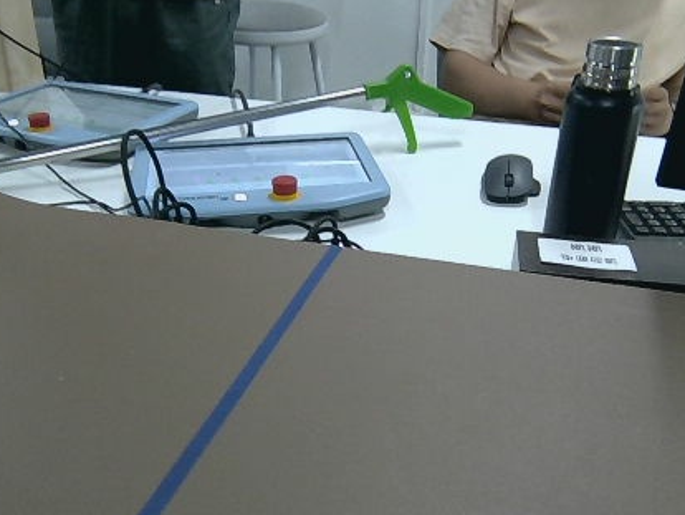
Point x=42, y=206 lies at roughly 57.4 centimetres from the camera.
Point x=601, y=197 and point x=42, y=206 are 43.9 centimetres apart.
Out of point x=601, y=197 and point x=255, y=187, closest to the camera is point x=601, y=197.
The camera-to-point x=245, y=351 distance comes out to 43.3 centimetres.
